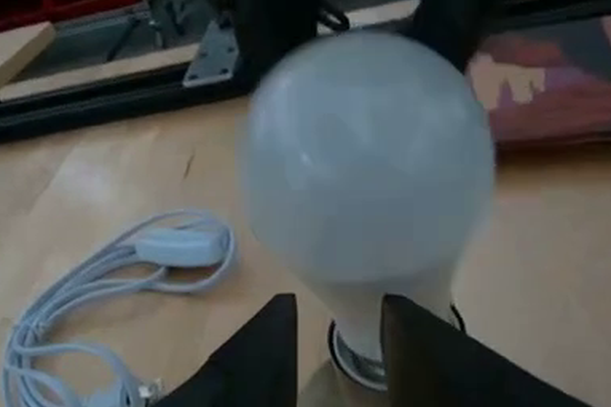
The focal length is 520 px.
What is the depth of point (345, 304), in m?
0.119
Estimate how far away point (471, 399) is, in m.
0.064
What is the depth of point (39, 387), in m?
0.270
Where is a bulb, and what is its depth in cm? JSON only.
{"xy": [366, 150], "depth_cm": 9.7}
